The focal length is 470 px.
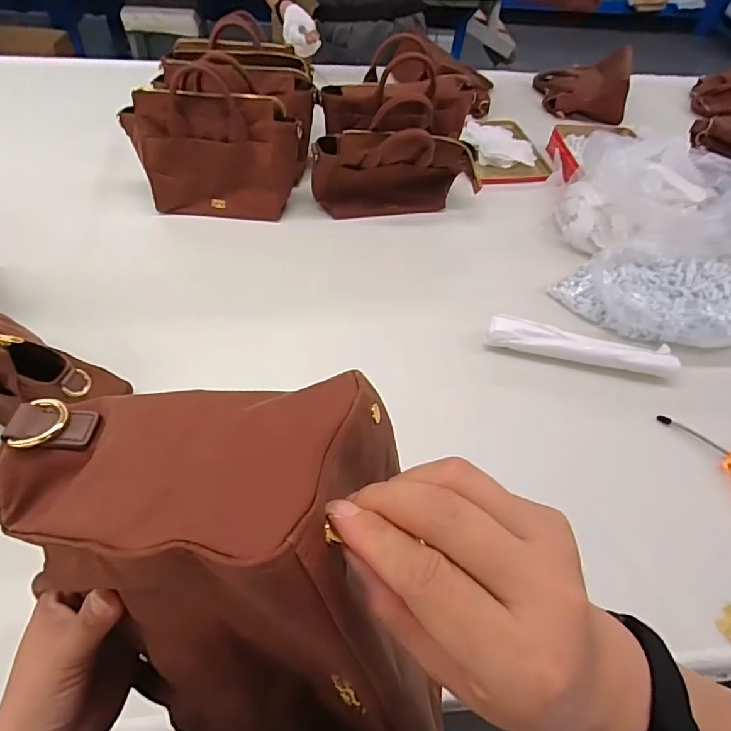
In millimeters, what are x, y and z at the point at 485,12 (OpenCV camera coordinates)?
(588, -1722, 2311)

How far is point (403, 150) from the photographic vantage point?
0.841m

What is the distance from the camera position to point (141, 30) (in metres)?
2.230

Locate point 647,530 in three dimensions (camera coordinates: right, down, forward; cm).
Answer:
(40.8, 23.8, 68.5)

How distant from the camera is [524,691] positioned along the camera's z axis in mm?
139

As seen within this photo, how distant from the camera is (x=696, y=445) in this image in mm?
695

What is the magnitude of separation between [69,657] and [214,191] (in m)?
0.820

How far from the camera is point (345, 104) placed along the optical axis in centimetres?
92.6

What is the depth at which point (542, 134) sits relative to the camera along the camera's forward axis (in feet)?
3.864

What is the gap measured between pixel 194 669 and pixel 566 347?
0.670 metres

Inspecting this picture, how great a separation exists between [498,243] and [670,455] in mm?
447

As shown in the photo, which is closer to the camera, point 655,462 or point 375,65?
point 655,462

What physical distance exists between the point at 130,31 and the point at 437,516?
9.443ft

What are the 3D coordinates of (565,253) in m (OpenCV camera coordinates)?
(0.390, -0.218, 0.920)

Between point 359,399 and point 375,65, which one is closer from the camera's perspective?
point 359,399

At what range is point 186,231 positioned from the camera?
35.49 inches

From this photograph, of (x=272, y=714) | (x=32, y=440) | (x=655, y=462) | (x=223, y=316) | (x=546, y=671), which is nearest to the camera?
(x=546, y=671)

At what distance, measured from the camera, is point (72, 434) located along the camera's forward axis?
23.0 cm

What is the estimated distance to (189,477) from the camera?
193mm

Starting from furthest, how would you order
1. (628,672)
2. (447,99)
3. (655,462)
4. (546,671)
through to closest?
(447,99), (655,462), (628,672), (546,671)

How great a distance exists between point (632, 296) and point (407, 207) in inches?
18.03

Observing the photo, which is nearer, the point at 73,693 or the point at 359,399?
the point at 359,399

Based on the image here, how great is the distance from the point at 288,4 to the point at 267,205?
0.730m
